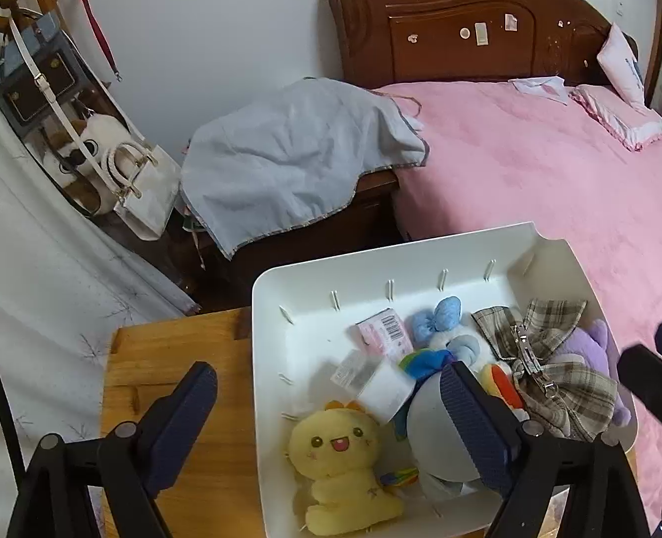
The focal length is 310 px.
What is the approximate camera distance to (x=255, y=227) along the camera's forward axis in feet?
2.20

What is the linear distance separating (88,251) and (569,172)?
3.747ft

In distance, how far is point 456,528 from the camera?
0.14m

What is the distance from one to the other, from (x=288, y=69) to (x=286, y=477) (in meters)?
1.02

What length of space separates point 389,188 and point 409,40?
51.0cm

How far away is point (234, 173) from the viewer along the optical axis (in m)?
0.63

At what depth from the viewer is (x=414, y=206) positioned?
64.3 cm

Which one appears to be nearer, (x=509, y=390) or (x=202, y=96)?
(x=509, y=390)

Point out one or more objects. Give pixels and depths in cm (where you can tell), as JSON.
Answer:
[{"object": "wooden table", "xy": [204, 447], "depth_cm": 26.5}, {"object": "blue-bow plush", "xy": [444, 323], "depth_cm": 25.9}, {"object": "pink cover", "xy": [573, 188], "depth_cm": 53.6}, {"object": "white tray", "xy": [269, 338], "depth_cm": 26.8}, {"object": "plaid bow", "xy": [548, 373]}, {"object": "yellow plush", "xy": [339, 467], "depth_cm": 19.7}]

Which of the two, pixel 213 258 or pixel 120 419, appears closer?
pixel 120 419

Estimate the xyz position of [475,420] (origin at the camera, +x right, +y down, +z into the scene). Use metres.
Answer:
(0.046, 0.047, 0.080)

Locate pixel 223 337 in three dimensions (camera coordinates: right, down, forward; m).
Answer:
(-0.126, 0.079, 0.338)

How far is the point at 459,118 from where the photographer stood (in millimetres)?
698

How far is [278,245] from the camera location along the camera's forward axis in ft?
2.60

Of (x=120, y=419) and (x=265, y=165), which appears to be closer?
(x=120, y=419)

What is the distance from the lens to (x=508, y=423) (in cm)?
7.0

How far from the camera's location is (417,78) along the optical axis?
0.82 metres

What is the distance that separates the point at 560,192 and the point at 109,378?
915 mm
